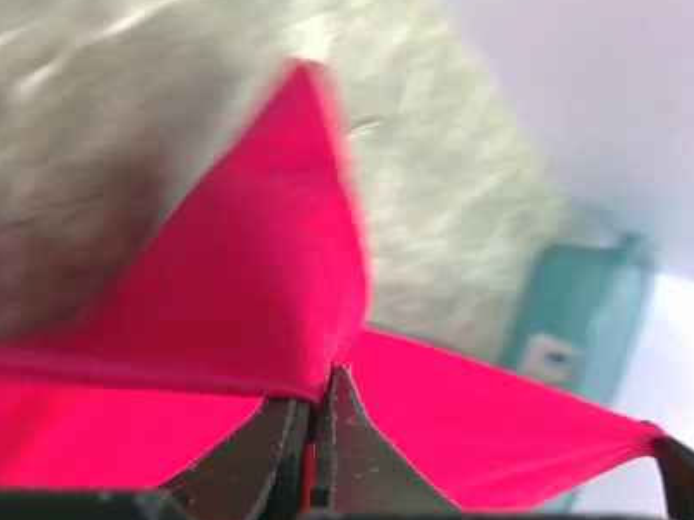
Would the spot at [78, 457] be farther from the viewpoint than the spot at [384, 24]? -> No
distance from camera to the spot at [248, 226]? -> About 21.6 cm
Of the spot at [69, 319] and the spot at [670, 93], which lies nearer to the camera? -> The spot at [69, 319]
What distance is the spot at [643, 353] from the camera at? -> About 85.8 cm
